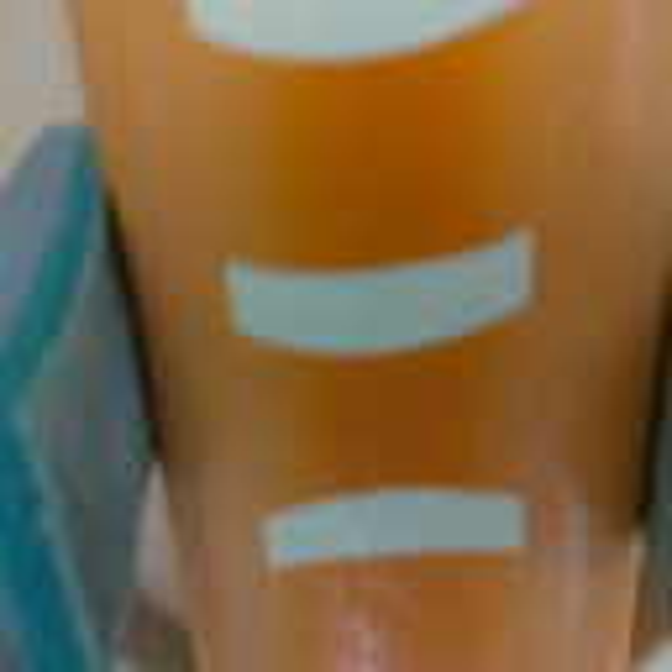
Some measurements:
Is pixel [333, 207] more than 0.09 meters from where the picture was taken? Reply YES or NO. NO
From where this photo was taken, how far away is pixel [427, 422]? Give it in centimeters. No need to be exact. Depth: 6 centimeters.
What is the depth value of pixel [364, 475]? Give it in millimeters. Pixel [364, 475] sits about 57 millimeters away.
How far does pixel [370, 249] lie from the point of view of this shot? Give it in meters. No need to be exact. Estimated at 0.05 meters.
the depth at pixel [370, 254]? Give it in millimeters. That's 49 millimeters.
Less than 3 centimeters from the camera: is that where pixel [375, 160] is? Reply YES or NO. NO
